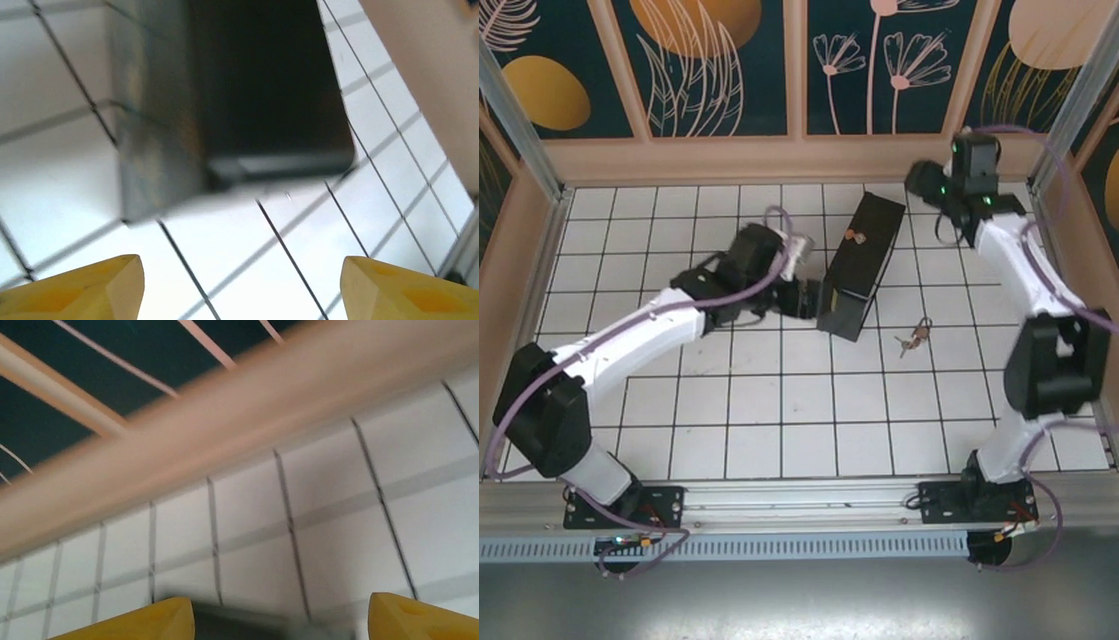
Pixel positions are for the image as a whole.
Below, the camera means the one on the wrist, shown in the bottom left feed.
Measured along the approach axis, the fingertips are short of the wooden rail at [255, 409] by 33.0 cm.
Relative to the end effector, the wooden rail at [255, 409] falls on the left.
